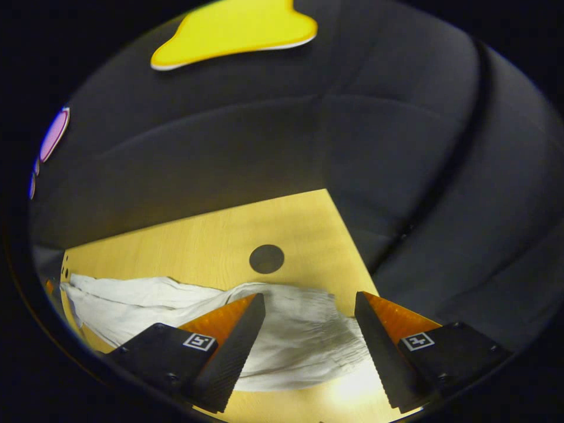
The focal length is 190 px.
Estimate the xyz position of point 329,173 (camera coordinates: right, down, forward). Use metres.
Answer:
(0.102, -0.093, 0.387)

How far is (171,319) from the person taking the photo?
0.248m

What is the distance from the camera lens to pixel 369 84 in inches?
7.23

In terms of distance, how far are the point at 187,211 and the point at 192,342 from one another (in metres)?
0.384

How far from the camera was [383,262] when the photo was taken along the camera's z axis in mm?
463

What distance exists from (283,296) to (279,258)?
0.330ft

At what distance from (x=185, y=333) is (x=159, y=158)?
269 millimetres

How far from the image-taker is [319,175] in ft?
1.280

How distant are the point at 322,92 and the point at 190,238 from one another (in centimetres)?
42.0

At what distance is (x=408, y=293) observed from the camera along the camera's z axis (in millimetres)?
399

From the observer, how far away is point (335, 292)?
0.926 feet

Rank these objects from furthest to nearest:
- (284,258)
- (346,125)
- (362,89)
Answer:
(284,258) > (346,125) > (362,89)

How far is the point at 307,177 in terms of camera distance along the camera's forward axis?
0.390 m

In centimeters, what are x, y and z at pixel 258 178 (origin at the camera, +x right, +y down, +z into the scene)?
(-4.6, -7.3, 35.7)

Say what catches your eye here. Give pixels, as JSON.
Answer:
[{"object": "trousers", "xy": [298, 335]}]

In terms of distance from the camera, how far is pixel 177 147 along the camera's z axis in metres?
0.231

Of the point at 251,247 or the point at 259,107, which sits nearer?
the point at 259,107

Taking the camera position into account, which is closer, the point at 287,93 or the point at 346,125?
the point at 287,93
